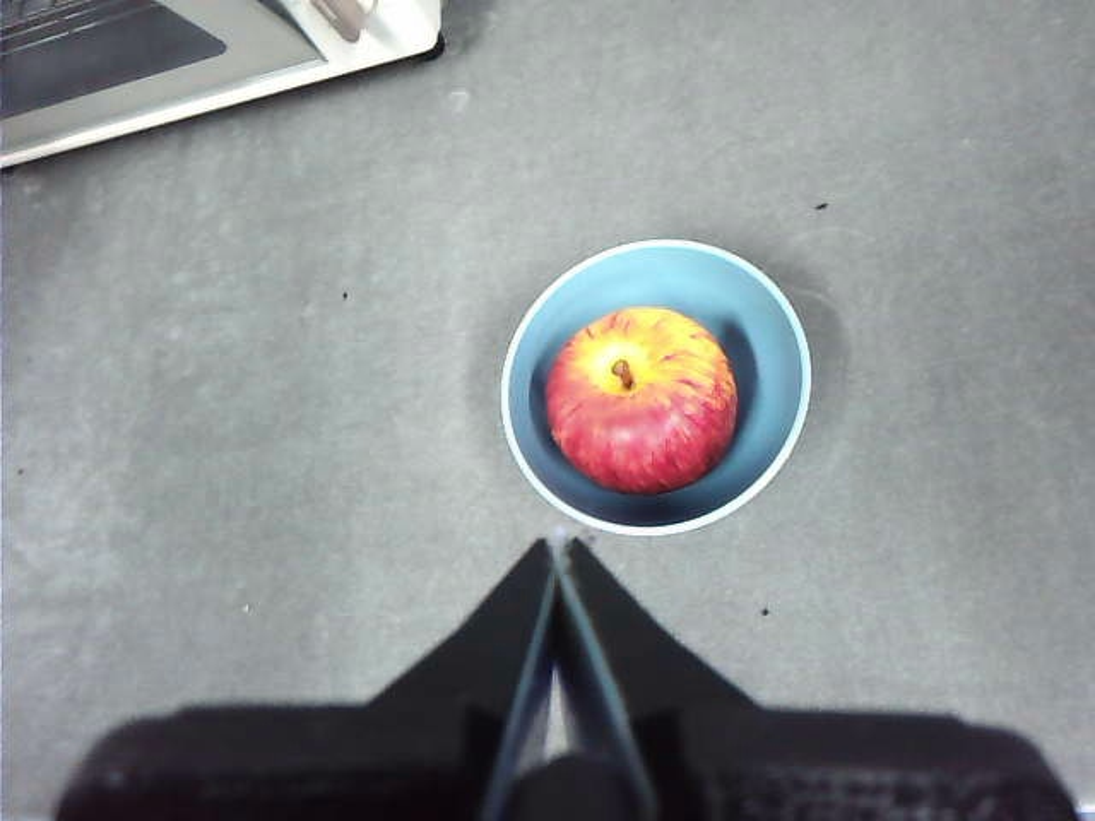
Prompt: camera frame: the location of the blue bowl at [769, 360] relative to the apple at [640, 399], as left/right, up/down, forward/back distances? I need it in millimetres.
Response: 54 mm right, 16 mm up, 25 mm forward

Prompt: Does the apple at [640, 399] measure narrower than 100 mm?
Response: yes

